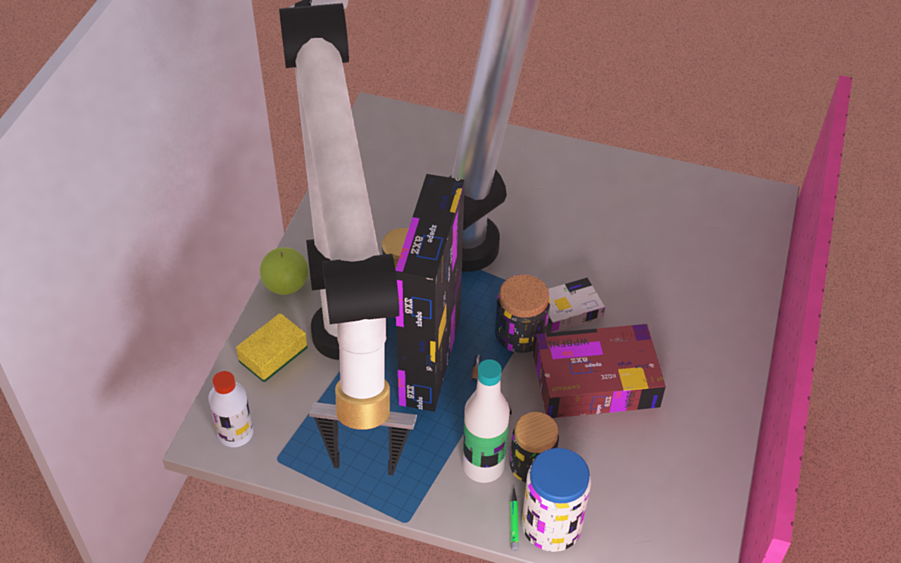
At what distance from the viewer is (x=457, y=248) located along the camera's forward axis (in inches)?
66.77

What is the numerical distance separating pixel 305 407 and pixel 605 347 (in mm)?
452

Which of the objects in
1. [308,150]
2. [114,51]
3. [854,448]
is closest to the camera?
[308,150]

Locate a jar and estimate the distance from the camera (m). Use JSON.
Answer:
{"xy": [555, 499], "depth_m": 1.506}

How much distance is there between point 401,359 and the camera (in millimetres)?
1673

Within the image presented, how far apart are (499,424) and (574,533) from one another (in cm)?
17.9

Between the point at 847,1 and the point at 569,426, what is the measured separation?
2.20 meters

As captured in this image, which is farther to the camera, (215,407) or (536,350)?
(536,350)

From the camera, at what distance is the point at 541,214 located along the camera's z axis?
201.6 cm

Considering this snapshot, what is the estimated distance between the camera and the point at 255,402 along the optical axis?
176.3 centimetres

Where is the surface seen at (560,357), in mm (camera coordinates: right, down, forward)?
(162, 112, 1755)

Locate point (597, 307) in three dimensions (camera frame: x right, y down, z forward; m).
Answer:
(0.229, 0.041, 1.849)

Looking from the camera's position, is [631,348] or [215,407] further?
[631,348]

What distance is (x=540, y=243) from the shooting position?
197.5 cm

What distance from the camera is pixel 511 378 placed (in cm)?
179.6

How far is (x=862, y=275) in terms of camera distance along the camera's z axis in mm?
2757

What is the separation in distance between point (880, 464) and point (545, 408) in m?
1.02

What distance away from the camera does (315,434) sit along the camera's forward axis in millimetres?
1727
